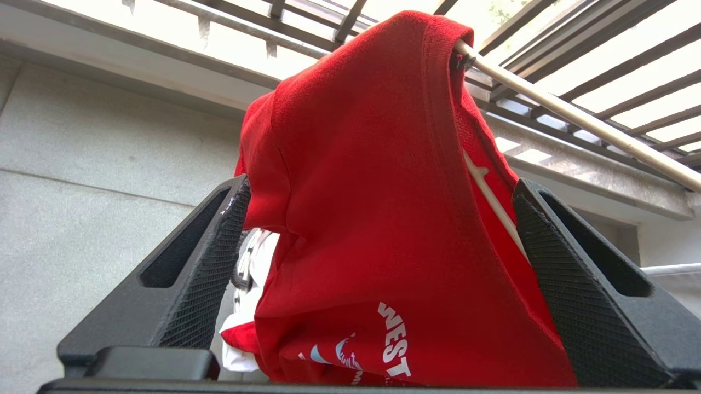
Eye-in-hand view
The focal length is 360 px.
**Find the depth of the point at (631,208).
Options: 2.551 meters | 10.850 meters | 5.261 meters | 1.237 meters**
1.237 meters

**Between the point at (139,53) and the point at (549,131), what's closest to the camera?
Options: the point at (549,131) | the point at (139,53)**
the point at (139,53)

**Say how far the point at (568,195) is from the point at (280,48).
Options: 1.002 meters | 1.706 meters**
1.002 meters

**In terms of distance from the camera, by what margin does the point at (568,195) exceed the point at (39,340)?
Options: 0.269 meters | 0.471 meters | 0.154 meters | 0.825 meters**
0.471 meters

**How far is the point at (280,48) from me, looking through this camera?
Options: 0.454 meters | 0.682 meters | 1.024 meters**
0.682 meters

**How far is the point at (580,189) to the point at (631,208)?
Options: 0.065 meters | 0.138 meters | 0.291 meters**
0.291 meters

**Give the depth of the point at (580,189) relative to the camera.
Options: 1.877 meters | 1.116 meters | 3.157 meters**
1.116 meters

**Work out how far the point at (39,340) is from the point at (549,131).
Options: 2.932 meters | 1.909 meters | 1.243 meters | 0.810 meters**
1.243 meters

